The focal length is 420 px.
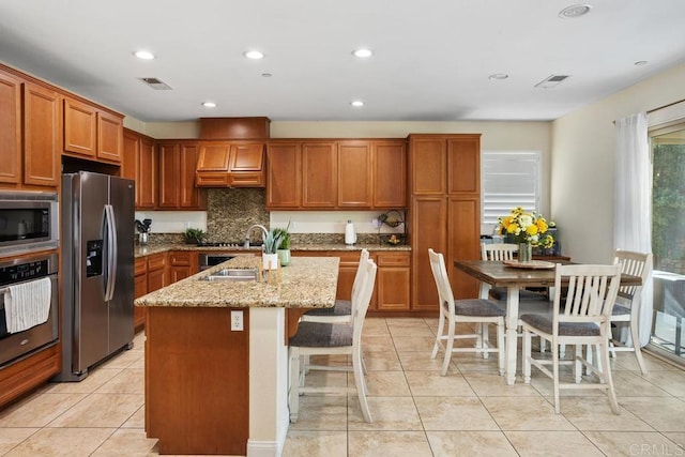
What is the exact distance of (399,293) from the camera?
5.29 m

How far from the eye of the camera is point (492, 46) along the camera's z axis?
3215 millimetres

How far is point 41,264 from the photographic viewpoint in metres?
3.03

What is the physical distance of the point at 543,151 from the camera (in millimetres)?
5789

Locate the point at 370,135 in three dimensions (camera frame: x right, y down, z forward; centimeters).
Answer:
(40, -130, 582)

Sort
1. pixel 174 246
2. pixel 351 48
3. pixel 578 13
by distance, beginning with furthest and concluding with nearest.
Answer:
1. pixel 174 246
2. pixel 351 48
3. pixel 578 13

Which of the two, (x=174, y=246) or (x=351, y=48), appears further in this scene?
(x=174, y=246)

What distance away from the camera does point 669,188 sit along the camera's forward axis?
3.84 meters

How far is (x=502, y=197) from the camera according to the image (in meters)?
5.83

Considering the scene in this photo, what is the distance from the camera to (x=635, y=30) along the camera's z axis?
292 centimetres

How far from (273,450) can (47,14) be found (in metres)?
3.02

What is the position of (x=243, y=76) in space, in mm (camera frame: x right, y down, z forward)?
(-927, -1423, 3896)

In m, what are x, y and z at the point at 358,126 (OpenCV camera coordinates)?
(0.22, -1.42, 5.82)

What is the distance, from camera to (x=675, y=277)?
150 inches

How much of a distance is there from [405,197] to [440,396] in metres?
3.03

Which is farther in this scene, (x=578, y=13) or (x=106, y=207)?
(x=106, y=207)

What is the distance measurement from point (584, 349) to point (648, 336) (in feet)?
2.16

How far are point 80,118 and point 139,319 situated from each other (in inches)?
84.1

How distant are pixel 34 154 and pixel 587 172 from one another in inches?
216

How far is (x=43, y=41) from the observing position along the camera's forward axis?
310 centimetres

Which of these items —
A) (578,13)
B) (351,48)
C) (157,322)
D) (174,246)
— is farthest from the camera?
(174,246)

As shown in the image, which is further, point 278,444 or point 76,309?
point 76,309

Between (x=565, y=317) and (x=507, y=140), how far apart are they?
3545 millimetres
